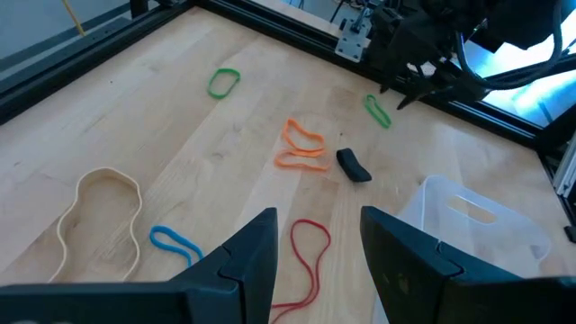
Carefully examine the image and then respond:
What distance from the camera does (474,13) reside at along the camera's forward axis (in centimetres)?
30.9

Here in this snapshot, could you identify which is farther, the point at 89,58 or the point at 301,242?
the point at 89,58

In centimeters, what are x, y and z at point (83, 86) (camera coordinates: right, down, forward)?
(-25.2, -9.5, 35.0)

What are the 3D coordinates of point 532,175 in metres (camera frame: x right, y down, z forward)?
(0.427, 0.018, 0.509)

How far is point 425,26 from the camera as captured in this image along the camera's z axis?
0.33m

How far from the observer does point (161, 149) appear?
0.33m

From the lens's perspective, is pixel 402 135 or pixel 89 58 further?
pixel 402 135

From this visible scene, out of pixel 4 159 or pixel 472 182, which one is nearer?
pixel 4 159

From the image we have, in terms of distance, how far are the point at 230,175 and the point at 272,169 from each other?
5.1cm

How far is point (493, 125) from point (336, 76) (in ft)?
1.05

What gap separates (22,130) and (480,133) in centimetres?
68.1

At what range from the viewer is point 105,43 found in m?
0.39

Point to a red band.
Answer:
[304,261]

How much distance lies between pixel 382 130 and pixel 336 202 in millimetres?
178

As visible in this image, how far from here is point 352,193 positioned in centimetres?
36.4

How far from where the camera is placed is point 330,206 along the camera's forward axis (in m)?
0.34

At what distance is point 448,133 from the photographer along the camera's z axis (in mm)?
517

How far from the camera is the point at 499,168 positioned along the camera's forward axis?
0.49 meters
